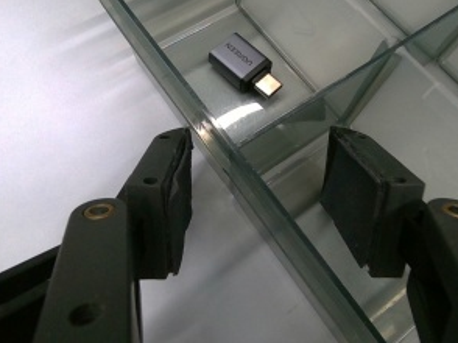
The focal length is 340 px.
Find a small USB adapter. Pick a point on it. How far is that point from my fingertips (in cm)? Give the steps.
Where the fingertips would meet: at (268, 175), depth ≈ 11.2 cm
Small USB adapter: at (242, 64), depth ≈ 11.8 cm
Forward = object depth - fingertip depth = 11.8 - 11.2 = 0.6 cm
Right of the fingertips ≈ -0.9 cm
Down from the fingertips ≈ -3.8 cm
Straight-line distance = sqrt(forward^2 + right^2 + down^2) = sqrt(0.6^2 + (-0.9)^2 + (-3.8)^2) = 4.0 cm
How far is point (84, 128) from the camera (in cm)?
11.6
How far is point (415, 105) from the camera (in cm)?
8.6
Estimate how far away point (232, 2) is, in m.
0.14
